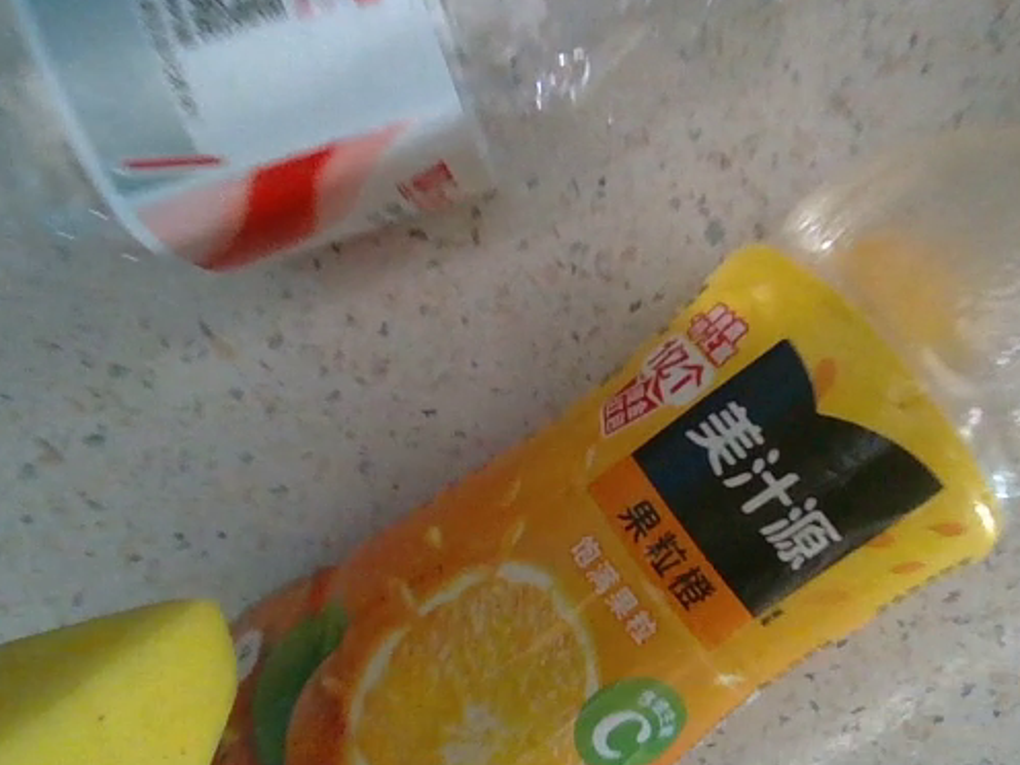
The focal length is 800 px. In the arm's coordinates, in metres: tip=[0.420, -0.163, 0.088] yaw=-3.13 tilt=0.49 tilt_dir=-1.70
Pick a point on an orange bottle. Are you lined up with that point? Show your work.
Orange bottle: at (636, 583)
Going straight down, the gripper lands at: (618, 610)
Gap right in the picture ≈ 0.002 m
Gap up in the picture ≈ 0.004 m
Picture right, in the arm's axes = (cos(yaw), sin(yaw)) = (cos(-3.13), sin(-3.13)) = (-1.000, -0.012)
Picture up, in the arm's axes = (-sin(yaw), cos(yaw)) = (0.012, -1.000)
Move = gap right × picture right + gap up × picture up = 0.002 × (-1.000, -0.012) + 0.004 × (0.012, -1.000) = (-0.002, -0.004) m
New position = tip + move = (0.420, -0.163) + (-0.002, -0.004) = (0.418, -0.167) m
Distance to move = √((-0.002)² + (-0.004)²) = 0.004 m
Lined up (within 0.02 m)? 0.004 < 0.02, so yes
